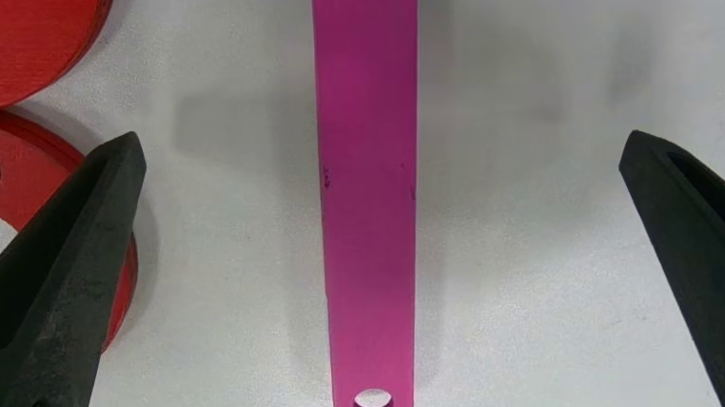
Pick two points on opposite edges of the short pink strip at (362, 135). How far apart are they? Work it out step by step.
Actual size ≈ 2.0 cm
Endpoints: (318, 136), (417, 135)
Apparent size = √((417 − 318)² + (136 − 135)²) = 99 px
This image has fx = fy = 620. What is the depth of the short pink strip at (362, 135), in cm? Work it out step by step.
Distance = focal length × actual size / apparent size = 620 × 2.0 / 99 = 12.5 cm
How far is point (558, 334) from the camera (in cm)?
15.6
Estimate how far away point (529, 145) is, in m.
0.137
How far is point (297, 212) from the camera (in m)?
0.142
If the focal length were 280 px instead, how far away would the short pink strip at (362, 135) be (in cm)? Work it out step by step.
Distance = focal length × actual size / apparent size = 280 × 2.0 / 99 = 5.7 cm
